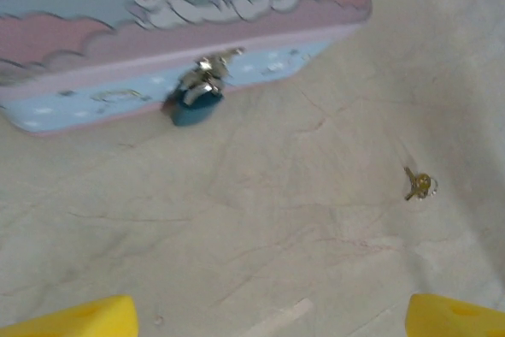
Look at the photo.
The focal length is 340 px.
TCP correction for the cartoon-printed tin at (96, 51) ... 5.7 cm left, 6.4 cm up.
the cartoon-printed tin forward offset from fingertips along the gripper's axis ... 4.9 cm.
